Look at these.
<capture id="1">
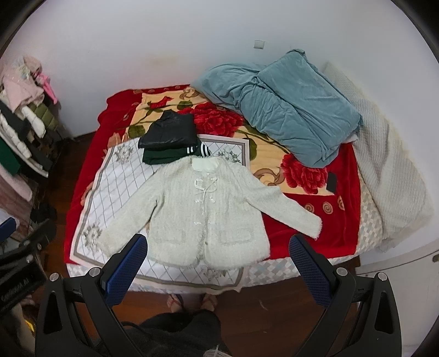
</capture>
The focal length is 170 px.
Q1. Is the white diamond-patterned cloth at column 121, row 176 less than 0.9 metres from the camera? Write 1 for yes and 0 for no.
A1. 1

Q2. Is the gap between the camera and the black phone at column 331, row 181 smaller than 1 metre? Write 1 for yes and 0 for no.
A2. 1

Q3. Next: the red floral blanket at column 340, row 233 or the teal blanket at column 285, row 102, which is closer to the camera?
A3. the red floral blanket

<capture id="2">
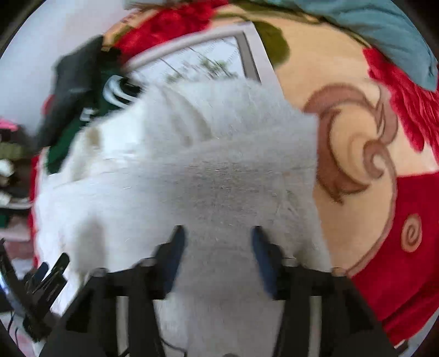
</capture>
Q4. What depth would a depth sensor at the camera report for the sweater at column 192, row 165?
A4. 0.166 metres

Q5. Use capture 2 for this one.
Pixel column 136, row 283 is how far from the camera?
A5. 0.061 metres

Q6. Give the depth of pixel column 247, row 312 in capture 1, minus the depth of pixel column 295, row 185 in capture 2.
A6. 0.627 metres

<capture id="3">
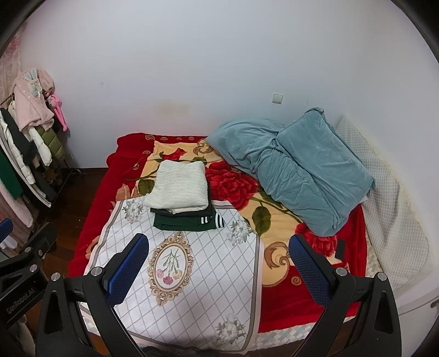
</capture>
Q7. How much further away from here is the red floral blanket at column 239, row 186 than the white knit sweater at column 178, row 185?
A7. 0.240 metres

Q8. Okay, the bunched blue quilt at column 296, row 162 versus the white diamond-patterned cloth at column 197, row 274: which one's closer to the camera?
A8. the white diamond-patterned cloth

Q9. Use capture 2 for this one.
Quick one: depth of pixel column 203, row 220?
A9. 0.158 metres

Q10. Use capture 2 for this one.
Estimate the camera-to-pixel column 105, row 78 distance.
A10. 0.215 metres

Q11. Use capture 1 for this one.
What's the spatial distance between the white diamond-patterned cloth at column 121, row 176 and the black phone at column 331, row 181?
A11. 1.066 metres

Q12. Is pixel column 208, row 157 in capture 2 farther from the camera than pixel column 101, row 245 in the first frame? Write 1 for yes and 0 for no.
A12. 0

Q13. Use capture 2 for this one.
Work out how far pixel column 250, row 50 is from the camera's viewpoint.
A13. 0.191 metres

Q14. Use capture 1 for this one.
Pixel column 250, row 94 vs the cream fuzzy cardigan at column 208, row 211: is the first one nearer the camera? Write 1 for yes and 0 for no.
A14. 0

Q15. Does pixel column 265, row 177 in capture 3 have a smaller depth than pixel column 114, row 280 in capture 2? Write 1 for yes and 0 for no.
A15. 0

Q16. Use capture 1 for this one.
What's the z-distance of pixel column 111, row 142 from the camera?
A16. 0.827 metres

